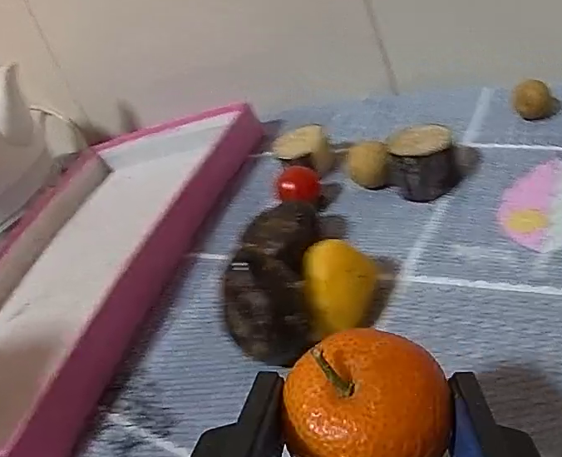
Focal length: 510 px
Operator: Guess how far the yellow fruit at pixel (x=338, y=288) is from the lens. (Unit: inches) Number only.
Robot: 7.7
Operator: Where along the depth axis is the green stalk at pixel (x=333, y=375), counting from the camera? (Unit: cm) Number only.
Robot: 10.0
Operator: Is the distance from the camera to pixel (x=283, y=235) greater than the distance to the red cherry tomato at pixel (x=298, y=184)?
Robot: No.
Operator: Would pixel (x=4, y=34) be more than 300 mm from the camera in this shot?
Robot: Yes.
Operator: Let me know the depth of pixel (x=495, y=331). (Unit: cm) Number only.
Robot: 17.5
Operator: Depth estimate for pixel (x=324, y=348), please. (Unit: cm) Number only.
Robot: 11.1
